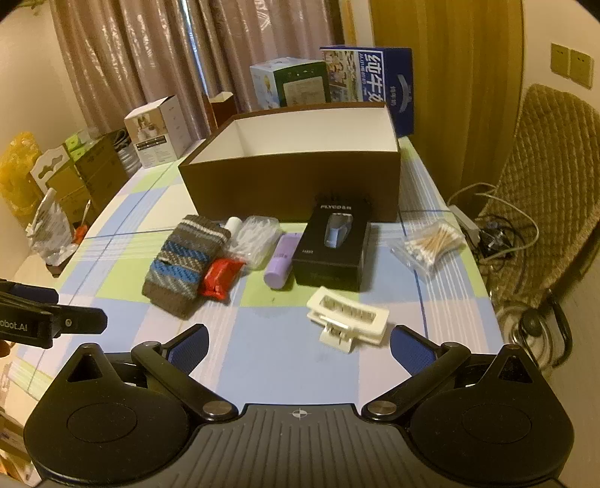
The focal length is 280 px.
Input: For this image, determine the depth of the surface at (x=91, y=157).
Output: Approximately 106.6 centimeters
Input: how far apart the surface at (x=91, y=157) and the surface at (x=352, y=160)
Output: Approximately 138.8 centimeters
Input: The surface at (x=455, y=197) and the surface at (x=441, y=70): which is further from the camera?
Output: The surface at (x=455, y=197)
Input: Looking at this photo, is the surface at (x=141, y=231) farther from the camera than the surface at (x=352, y=160)? (Y/N)
Output: Y
